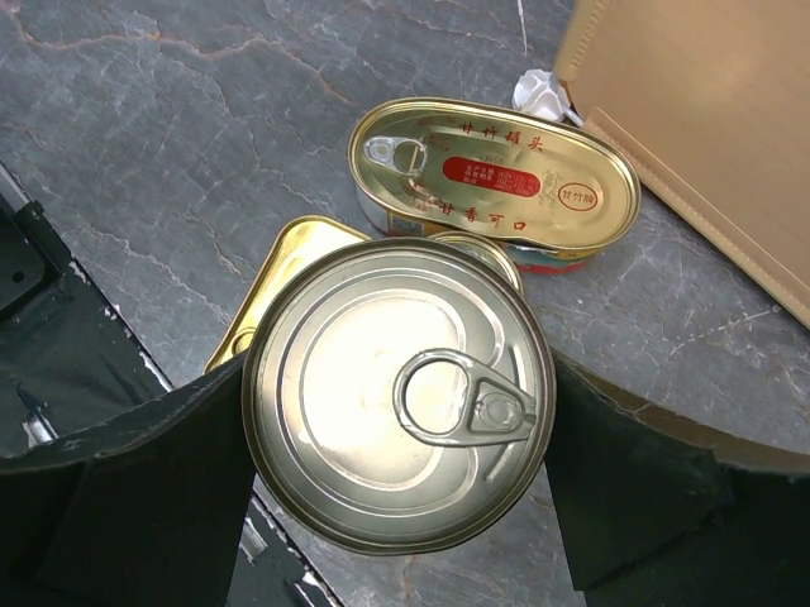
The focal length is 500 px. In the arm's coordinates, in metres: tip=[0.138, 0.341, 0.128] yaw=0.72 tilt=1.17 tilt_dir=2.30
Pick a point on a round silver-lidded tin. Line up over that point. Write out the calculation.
Round silver-lidded tin: at (400, 392)
Spot straight below the gripper: (398, 360)
Error right in the picture ≈ 0.001 m
Error up in the picture ≈ -0.014 m
Picture right, in the arm's axes = (cos(yaw), sin(yaw)) = (cos(0.72), sin(0.72)) = (0.752, 0.659)
Picture up, in the arm's axes = (-sin(yaw), cos(yaw)) = (-0.659, 0.752)
Move = error right × picture right + error up × picture up = 0.001 × (0.752, 0.659) + (-0.014) × (-0.659, 0.752) = (0.010, -0.010) m
New position = tip + move = (0.138, 0.341) + (0.010, -0.010) = (0.148, 0.331) m
Distance to move = √(0.010² + (-0.010)²) = 0.014 m
Lined up to begin with (within 0.02 m)? 0.014 < 0.02, so yes
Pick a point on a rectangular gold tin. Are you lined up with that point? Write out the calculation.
Rectangular gold tin: at (310, 237)
Spot straight below the gripper: (398, 360)
Error right in the picture ≈ -0.043 m
Error up in the picture ≈ 0.069 m
Picture right, in the arm's axes = (cos(yaw), sin(yaw)) = (cos(0.72), sin(0.72)) = (0.752, 0.659)
Picture up, in the arm's axes = (-sin(yaw), cos(yaw)) = (-0.659, 0.752)
Move = error right × picture right + error up × picture up = -0.043 × (0.752, 0.659) + 0.069 × (-0.659, 0.752) = (-0.078, 0.024) m
New position = tip + move = (0.138, 0.341) + (-0.078, 0.024) = (0.060, 0.365) m
Distance to move = √((-0.078)² + 0.024²) = 0.082 m
Lined up (within 0.02 m)? 0.082 ≥ 0.02, so no
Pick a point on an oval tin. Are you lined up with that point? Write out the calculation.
Oval tin: at (499, 173)
Spot straight below the gripper: (398, 360)
Error right in the picture ≈ 0.050 m
Error up in the picture ≈ 0.109 m
Picture right, in the arm's axes = (cos(yaw), sin(yaw)) = (cos(0.72), sin(0.72)) = (0.752, 0.659)
Picture up, in the arm's axes = (-sin(yaw), cos(yaw)) = (-0.659, 0.752)
Move = error right × picture right + error up × picture up = 0.050 × (0.752, 0.659) + 0.109 × (-0.659, 0.752) = (-0.034, 0.115) m
New position = tip + move = (0.138, 0.341) + (-0.034, 0.115) = (0.104, 0.456) m
Distance to move = √((-0.034)² + 0.115²) = 0.120 m
Lined up (within 0.02 m)? 0.120 ≥ 0.02, so no
